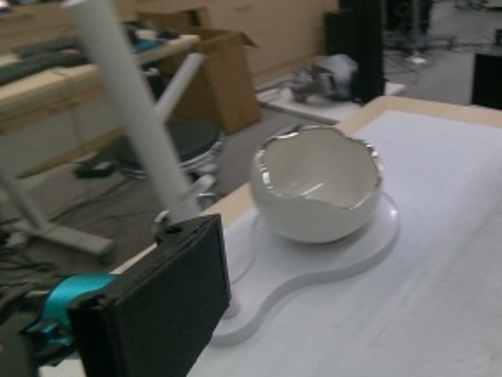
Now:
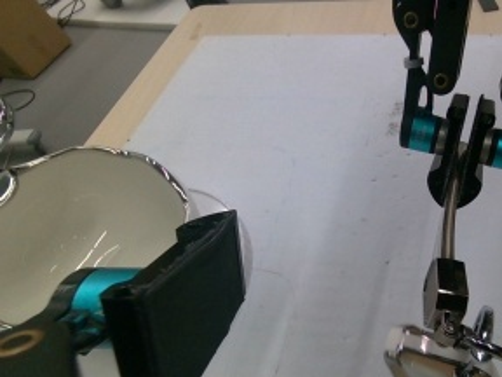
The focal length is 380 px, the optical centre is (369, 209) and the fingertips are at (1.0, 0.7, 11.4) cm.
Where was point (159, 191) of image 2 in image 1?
[362, 164]
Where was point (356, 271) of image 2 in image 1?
[475, 259]
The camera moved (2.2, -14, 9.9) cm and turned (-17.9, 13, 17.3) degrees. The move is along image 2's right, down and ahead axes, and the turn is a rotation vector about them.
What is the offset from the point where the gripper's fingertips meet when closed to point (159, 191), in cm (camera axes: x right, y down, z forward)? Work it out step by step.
In image 1: (362, 164)
Lens distortion: small
Without the rotation = (362, 164) rotated by (17.9, -13, -17.3) degrees = (235, 51)
Disparity in y = 51 − 191 = -140 px
Pixels from centre = 51 − 209 = -158 px
Depth = (focal length × move down − pixels from centre × move ahead) ÷ disparity = (380 × (-14) − (-158) × 9.9) ÷ (-140) = (-5320 − (-1564.2)) ÷ (-140) = -3755.8 ÷ (-140) = 26.8 cm
Right of the camera = (x − centre x) × depth ÷ focal length = (159 − 369) × 26.8 ÷ 380 = -14.8 cm
Down from the camera = (y − centre y) × depth ÷ focal length = (191 − 209) × 26.8 ÷ 380 = -1.3 cm
Offset = (right, down, depth) − fingertips = (-14.8, -1.3, 26.8) − (1.0, 0.7, 11.4) = (-15.8, -2.0, 15.4) cm
Between the fingers? no
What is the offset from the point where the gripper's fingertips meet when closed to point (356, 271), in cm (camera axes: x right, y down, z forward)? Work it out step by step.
In image 1: (475, 259)
Lens distortion: small
Without the rotation = (475, 259) rotated by (17.9, -13, -17.3) degrees = (380, 120)
Disparity in y = 120 − 271 = -151 px
Pixels from centre = 120 − 209 = -89 px
Depth = (focal length × move down − pixels from centre × move ahead) ÷ disparity = (380 × (-14) − (-89) × 9.9) ÷ (-151) = (-5320 − (-881.1)) ÷ (-151) = -4438.9 ÷ (-151) = 29.4 cm
Right of the camera = (x − centre x) × depth ÷ focal length = (356 − 369) × 29.4 ÷ 380 = -1.0 cm
Down from the camera = (y − centre y) × depth ÷ focal length = (271 − 209) × 29.4 ÷ 380 = 4.8 cm
Offset = (right, down, depth) − fingertips = (-1.0, 4.8, 29.4) − (1.0, 0.7, 11.4) = (-2.0, 4.1, 18.0) cm
Between the fingers? no
